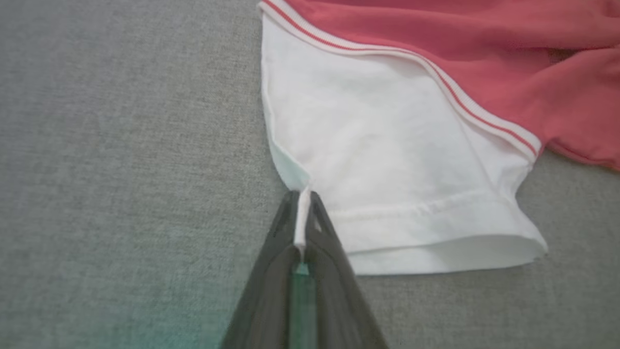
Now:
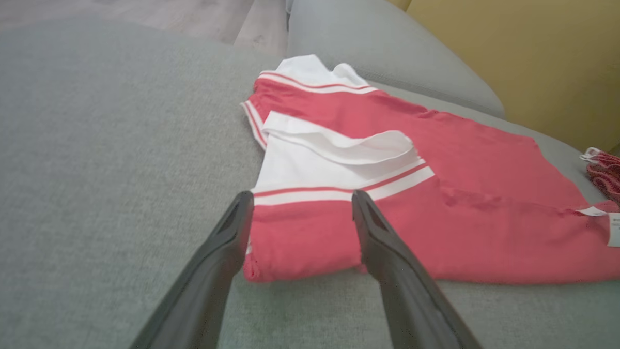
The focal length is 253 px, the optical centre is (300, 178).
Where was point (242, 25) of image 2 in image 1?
out of view
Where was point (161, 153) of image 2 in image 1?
[96, 80]
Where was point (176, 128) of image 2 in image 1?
[124, 39]
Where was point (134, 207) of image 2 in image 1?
[45, 173]
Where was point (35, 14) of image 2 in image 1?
out of view
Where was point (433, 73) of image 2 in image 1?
out of view
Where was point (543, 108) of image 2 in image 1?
out of view
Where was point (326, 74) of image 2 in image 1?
out of view
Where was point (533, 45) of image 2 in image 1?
out of view
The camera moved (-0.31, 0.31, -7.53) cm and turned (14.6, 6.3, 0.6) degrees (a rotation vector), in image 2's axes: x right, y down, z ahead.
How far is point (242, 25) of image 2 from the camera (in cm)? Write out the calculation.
Same point in image 1: out of view, so can't triangulate
Depth by eye ≈ 147.6 cm
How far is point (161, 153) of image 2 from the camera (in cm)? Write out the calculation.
Same point in image 1: (96, 80)
Lens distortion: too large to triangulate
Depth by eye ≈ 18.2 cm
